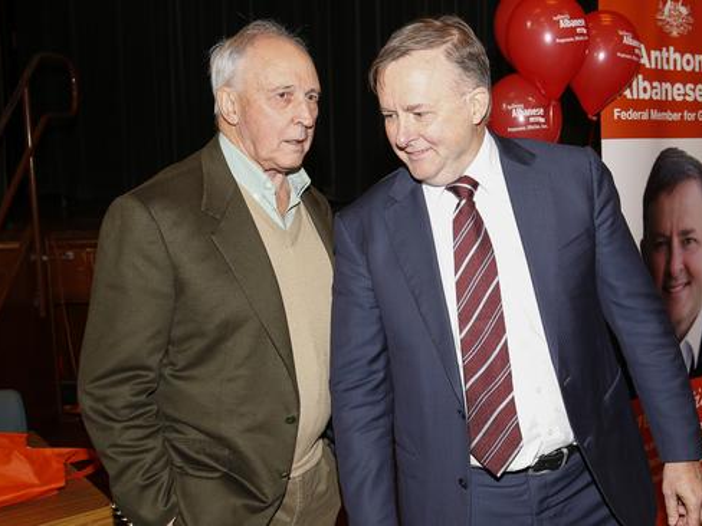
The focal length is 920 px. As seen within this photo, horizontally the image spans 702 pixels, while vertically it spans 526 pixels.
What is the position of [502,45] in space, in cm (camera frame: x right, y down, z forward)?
(49, -70, 294)

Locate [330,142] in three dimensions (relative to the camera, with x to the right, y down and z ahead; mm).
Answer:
(-184, -1063, 8130)

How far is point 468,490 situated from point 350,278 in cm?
46

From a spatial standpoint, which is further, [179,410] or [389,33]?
[389,33]

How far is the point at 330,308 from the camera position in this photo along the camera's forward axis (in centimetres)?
192

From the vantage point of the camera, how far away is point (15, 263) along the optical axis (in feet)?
17.1

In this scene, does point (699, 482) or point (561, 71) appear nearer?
point (699, 482)

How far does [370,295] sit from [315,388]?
246mm

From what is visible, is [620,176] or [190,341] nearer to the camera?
[190,341]

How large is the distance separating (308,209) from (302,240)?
0.10 meters

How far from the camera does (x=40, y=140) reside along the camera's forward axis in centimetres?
865

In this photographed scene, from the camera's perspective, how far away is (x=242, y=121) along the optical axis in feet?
6.07

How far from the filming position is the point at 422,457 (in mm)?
1776

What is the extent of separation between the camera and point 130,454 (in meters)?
1.74

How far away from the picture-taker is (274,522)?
190cm

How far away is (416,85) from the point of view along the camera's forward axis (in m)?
1.68

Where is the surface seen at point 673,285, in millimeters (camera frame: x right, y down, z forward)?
(1131, 78, 3194)

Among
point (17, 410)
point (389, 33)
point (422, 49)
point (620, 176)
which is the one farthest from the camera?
point (389, 33)

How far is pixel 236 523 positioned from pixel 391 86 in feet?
2.90

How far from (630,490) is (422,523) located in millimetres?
424

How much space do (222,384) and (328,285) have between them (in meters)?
0.32

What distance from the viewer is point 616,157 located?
9.64 feet

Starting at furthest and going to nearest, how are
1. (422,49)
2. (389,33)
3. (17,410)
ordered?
(389,33) → (17,410) → (422,49)
